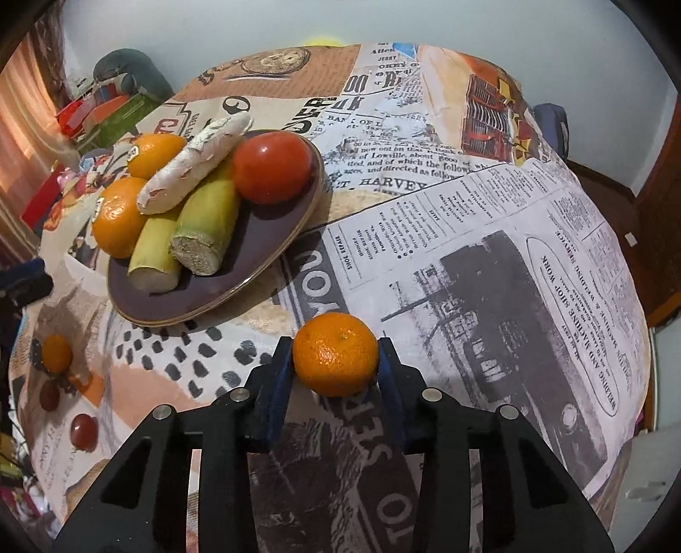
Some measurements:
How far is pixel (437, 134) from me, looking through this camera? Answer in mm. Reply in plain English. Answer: The camera's distance to pixel (437, 134) comes out to 219mm.
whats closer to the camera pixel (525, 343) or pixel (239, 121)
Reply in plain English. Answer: Of pixel (239, 121) and pixel (525, 343), the one nearer the lens is pixel (525, 343).
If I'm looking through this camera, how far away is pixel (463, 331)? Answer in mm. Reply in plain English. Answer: From the lens, pixel (463, 331) is about 121mm away.
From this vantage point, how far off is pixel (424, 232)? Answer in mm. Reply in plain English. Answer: From the viewpoint of this photo, pixel (424, 232) is 152mm away.
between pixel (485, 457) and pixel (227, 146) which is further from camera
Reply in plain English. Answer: Between pixel (485, 457) and pixel (227, 146), the more distant from the lens is pixel (227, 146).
